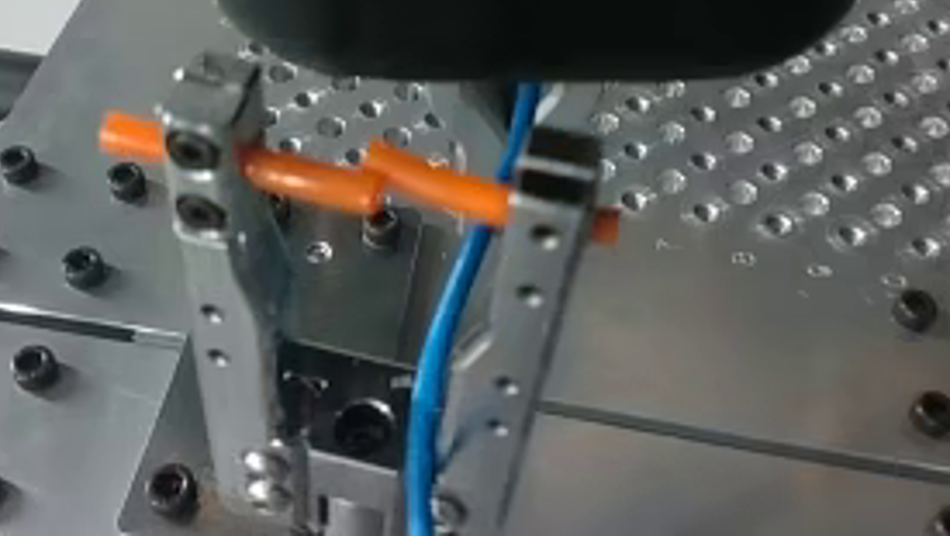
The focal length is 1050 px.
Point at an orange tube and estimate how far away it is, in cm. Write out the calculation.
Pixel: (316, 181)
Endpoints: (247, 167), (382, 197)
Size in pixels = √((382 - 247)² + (197 - 167)²) = 138 px
True size ≈ 1.1 cm
Depth = focal length · true size / size in pixels = 1050 · 1.1 / 138 = 8.4 cm
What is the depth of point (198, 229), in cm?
8.5
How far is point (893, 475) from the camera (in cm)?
24.7
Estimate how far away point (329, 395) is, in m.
0.113
